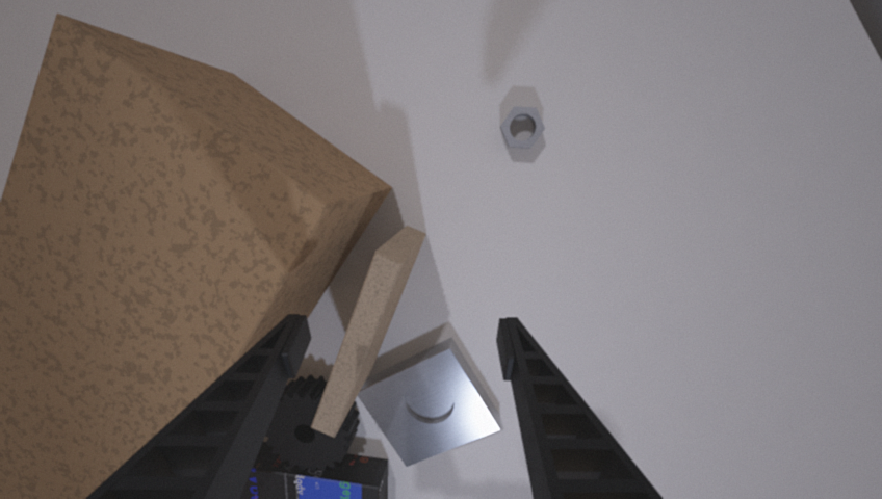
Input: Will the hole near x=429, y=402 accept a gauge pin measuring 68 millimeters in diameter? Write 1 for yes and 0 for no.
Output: 0
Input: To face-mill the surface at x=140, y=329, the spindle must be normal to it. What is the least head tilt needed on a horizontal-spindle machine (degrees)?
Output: 90
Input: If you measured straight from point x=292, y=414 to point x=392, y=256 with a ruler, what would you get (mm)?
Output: 147
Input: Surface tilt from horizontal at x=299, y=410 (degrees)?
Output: 0
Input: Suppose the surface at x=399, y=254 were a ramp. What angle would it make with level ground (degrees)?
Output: 90
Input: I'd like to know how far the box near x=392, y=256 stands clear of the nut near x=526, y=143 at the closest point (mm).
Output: 66
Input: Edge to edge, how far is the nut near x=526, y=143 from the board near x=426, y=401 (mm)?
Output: 118
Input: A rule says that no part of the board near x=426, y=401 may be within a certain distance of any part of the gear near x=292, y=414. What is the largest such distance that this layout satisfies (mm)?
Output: 13
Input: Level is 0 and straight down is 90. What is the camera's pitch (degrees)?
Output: 74
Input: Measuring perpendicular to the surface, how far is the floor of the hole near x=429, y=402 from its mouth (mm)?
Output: 3
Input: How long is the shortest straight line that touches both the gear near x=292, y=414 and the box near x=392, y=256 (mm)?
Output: 23
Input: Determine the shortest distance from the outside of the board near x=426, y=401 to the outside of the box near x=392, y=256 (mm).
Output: 5
